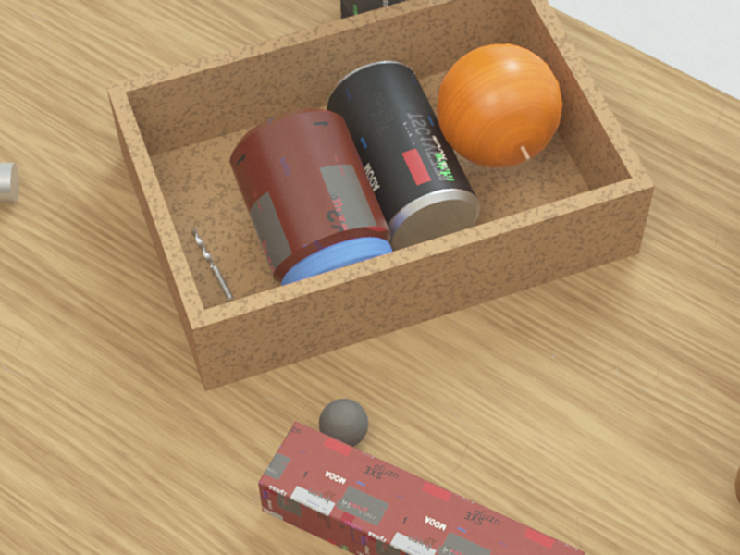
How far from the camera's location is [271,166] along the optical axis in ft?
3.20

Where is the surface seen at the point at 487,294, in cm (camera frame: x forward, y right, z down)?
(102.2, 7.6, 1.1)

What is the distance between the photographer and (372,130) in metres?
1.03

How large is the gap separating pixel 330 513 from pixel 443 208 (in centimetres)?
21.5

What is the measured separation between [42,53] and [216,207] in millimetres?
196

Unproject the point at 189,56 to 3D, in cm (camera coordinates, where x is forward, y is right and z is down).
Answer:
(114.8, -13.1, -16.0)

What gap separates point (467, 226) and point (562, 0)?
3.998 ft

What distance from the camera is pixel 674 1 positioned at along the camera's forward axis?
7.138 ft

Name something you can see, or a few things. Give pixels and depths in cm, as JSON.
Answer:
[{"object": "can", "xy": [404, 154], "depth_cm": 101.0}, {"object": "jar", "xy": [308, 195], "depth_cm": 96.4}]

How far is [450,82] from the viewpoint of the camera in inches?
39.84

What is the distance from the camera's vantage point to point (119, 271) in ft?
3.43

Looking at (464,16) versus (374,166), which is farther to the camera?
(464,16)

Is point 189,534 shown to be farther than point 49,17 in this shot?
No

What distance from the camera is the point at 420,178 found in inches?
39.32

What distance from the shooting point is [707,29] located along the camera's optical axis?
84.53 inches

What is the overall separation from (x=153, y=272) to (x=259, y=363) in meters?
0.11

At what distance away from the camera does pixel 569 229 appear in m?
0.99
